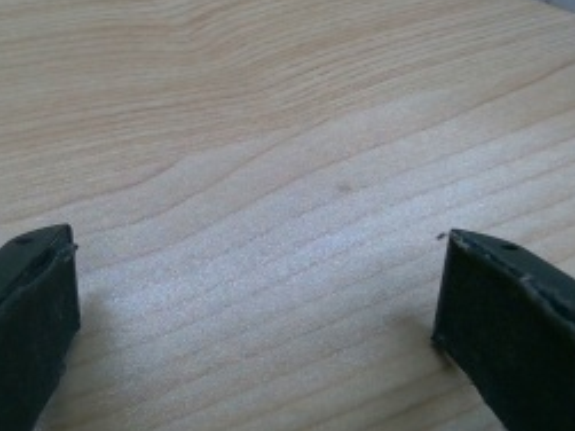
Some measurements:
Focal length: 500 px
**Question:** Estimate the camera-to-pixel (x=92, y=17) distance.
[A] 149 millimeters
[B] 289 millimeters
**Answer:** [A]

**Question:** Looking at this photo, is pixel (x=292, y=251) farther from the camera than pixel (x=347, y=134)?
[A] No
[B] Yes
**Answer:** [A]

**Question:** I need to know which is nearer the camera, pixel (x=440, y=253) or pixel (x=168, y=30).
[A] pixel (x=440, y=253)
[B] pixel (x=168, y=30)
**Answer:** [A]

